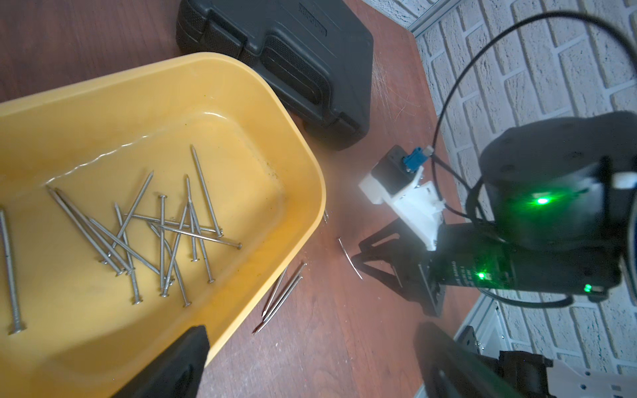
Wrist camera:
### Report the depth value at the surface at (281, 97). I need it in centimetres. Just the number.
25.6

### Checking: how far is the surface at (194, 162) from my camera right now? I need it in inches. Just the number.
8.5

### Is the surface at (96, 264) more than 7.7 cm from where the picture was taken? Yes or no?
yes

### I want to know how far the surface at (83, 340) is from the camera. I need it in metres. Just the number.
0.152

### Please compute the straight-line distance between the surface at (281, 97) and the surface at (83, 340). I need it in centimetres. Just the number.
25.7

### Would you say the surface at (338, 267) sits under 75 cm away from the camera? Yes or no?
yes

